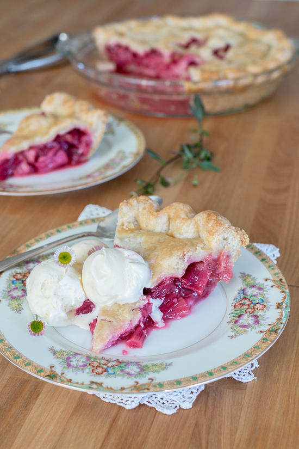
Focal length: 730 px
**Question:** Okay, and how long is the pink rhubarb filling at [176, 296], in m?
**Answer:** I'd say 0.099 metres.

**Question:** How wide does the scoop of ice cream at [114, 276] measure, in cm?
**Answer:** I'd put it at 4.3 centimetres.

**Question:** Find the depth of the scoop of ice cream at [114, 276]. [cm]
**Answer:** Roughly 45.3 centimetres from the viewpoint.

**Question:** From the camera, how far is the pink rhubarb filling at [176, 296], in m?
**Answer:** Close to 0.479 metres.

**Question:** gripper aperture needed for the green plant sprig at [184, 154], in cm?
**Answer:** Approximately 6.9 centimetres.

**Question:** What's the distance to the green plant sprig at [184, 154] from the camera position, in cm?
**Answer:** That's 67.1 centimetres.

